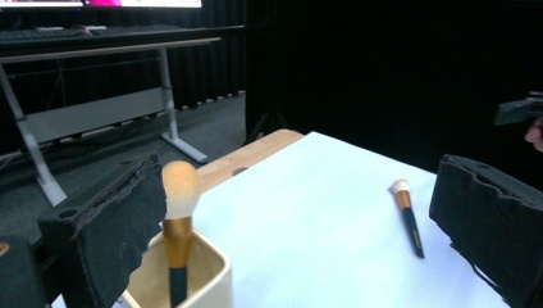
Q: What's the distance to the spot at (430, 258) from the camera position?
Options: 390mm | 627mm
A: 390mm
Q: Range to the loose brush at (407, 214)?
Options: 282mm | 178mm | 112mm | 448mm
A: 448mm
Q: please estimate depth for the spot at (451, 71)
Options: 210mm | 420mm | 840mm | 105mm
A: 840mm
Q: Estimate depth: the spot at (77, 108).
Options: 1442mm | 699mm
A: 1442mm
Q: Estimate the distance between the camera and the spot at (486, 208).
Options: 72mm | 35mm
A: 72mm
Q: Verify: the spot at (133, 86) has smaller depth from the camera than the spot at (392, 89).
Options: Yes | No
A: No
